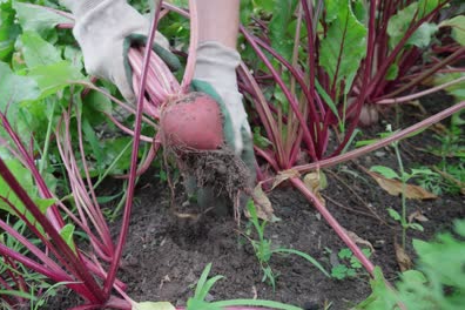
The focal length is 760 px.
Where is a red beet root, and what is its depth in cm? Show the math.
Location: (193, 123)
Edges: (160, 121), (222, 125)
Span in the image = √((222 − 160)² + (125 − 121)²) = 62 px
Real span ≈ 7.4 cm
Depth = focal length × real span ÷ span in the image = 760 × 7.4 ÷ 62 = 90.7 cm
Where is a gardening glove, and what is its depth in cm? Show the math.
Location: (229, 106)
Edges: (215, 42), (240, 204)
Span in the image = √((240 − 215)² + (204 − 42)²) = 164 px
Real span ≈ 21.6 cm
Depth = focal length × real span ÷ span in the image = 760 × 21.6 ÷ 164 = 100.1 cm
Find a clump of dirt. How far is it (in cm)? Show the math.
Location: (215, 170)
Edges: (177, 156), (249, 183)
Span in the image = √((249 − 177)² + (183 − 156)²) = 77 px
Real span ≈ 9.4 cm
Depth = focal length × real span ÷ span in the image = 760 × 9.4 ÷ 77 = 92.8 cm
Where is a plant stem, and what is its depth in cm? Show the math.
Location: (403, 196)
Edges: (397, 142), (405, 249)
Span in the image = √((405 − 397)² + (249 − 142)²) = 107 px
Real span ≈ 13.8 cm
Depth = focal length × real span ÷ span in the image = 760 × 13.8 ÷ 107 = 98.0 cm
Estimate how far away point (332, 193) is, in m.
1.11
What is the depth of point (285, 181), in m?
1.09
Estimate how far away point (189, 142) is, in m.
0.91
